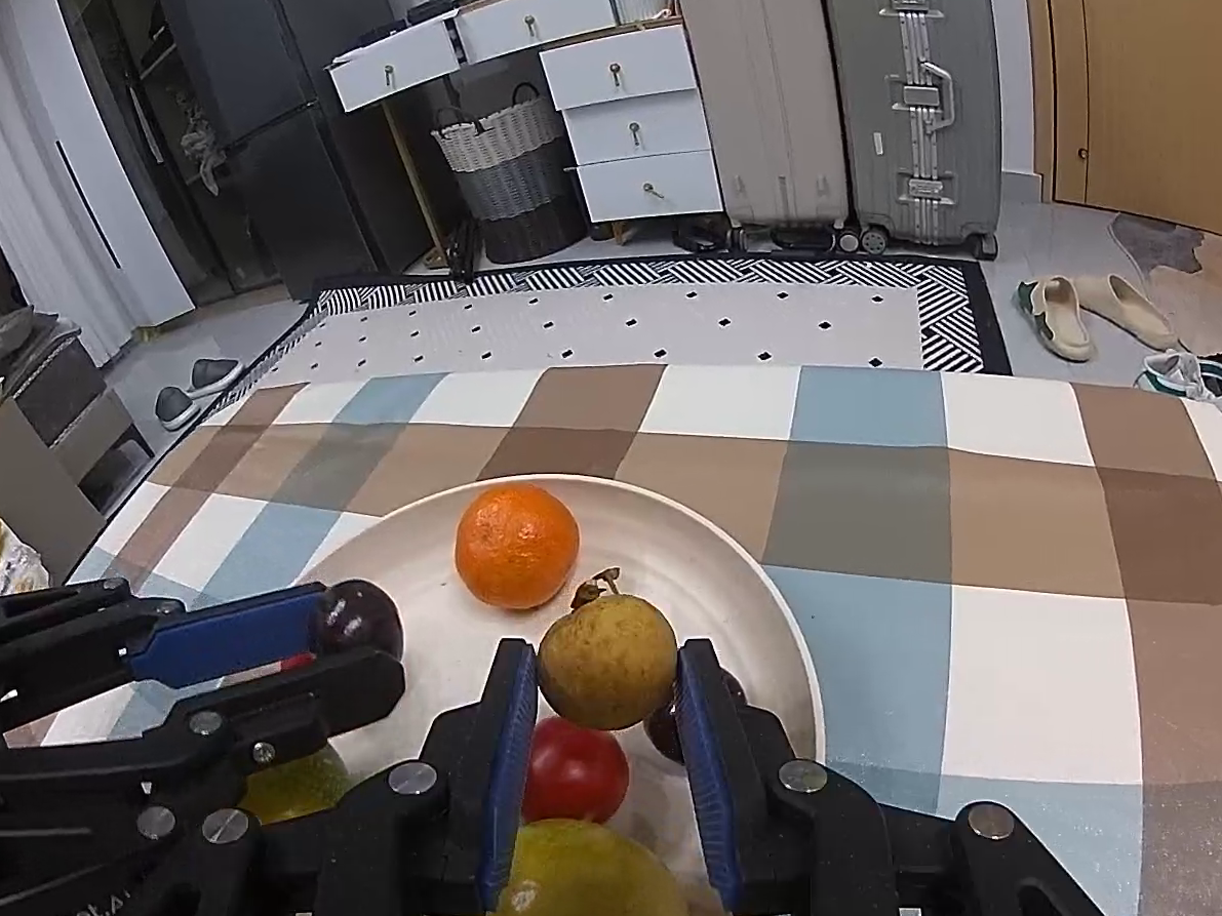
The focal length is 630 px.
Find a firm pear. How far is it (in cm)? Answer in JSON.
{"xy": [607, 663], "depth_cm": 11.4}
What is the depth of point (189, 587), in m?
0.280
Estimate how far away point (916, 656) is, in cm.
16.8
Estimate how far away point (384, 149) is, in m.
1.584
